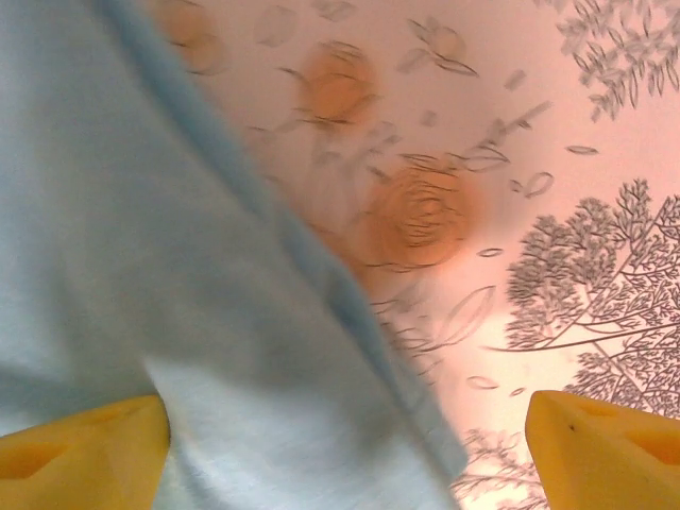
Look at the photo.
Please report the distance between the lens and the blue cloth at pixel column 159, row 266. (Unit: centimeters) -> about 9.2 cm
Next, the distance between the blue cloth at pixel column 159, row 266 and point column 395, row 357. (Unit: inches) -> about 2.5 in
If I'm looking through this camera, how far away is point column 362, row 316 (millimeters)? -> about 108 mm
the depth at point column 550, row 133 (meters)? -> about 0.110 m
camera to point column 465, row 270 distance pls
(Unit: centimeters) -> about 11.2 cm
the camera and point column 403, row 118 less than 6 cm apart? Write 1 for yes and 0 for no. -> 0
